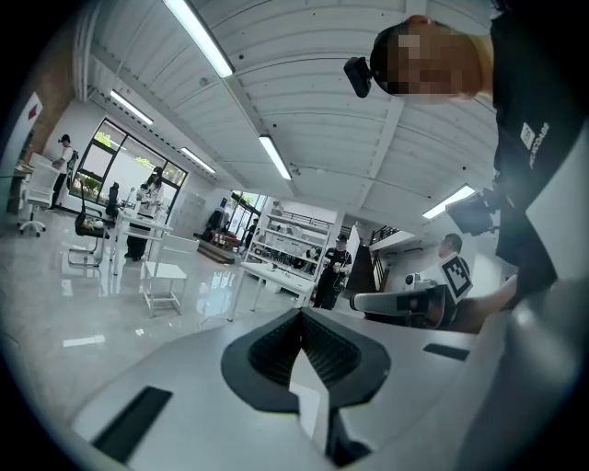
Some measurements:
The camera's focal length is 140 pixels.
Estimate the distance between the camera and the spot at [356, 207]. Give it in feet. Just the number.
12.0

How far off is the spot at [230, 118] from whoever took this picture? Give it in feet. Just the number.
6.0

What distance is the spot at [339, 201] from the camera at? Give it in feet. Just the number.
12.4

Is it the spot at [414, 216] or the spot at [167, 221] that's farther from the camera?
spot at [167, 221]

